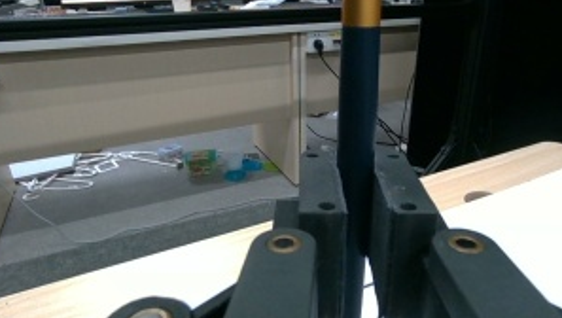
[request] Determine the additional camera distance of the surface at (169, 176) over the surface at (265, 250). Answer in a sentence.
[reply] I'd say 2.02 m.
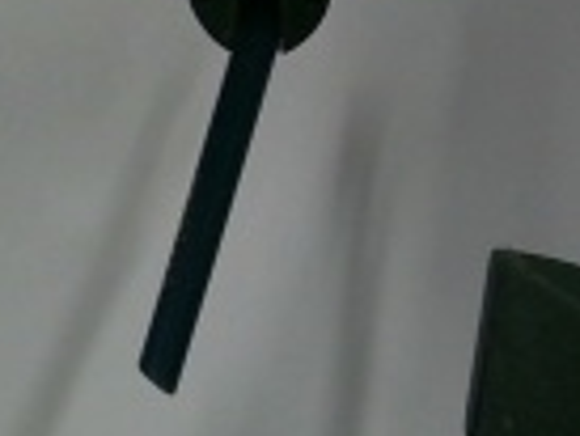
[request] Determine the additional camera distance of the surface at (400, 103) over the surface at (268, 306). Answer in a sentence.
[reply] I'd say 0.06 m.
